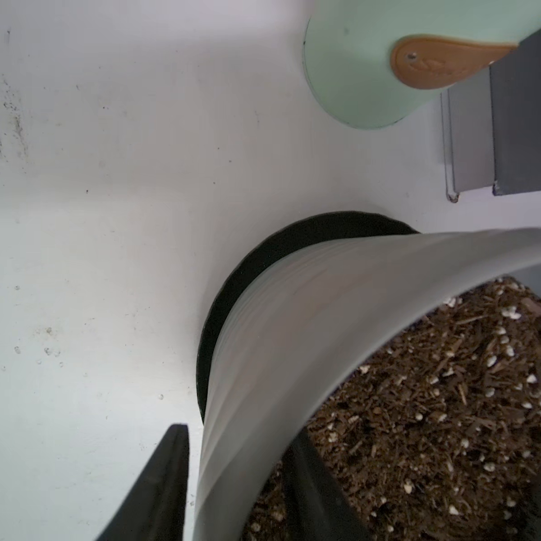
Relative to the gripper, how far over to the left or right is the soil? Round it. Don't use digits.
Right eleven centimetres
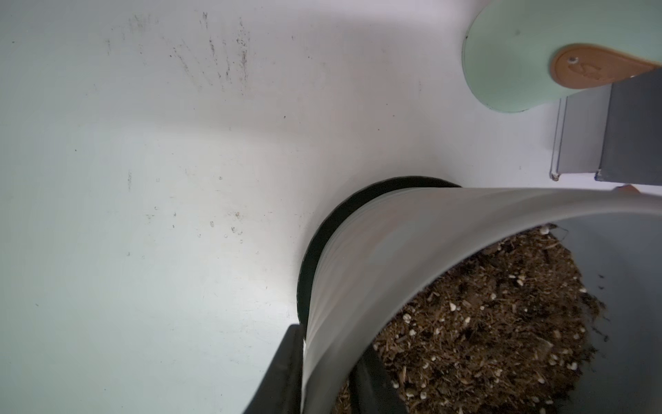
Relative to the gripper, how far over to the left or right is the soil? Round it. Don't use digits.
Right fourteen centimetres
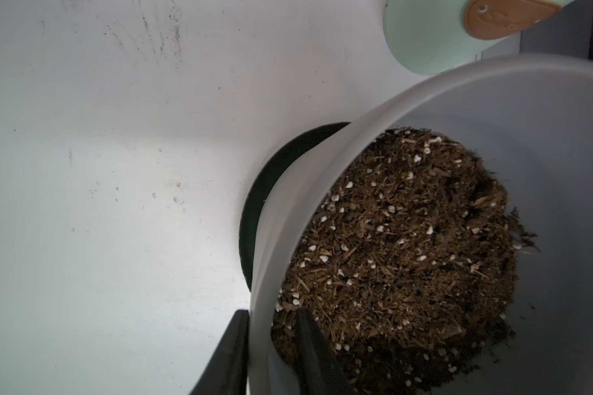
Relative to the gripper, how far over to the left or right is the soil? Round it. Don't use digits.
Right eight centimetres
